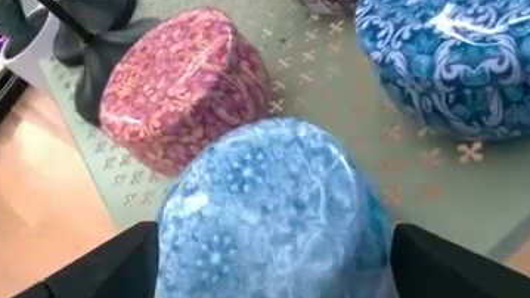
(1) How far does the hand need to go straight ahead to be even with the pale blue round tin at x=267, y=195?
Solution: 8 millimetres
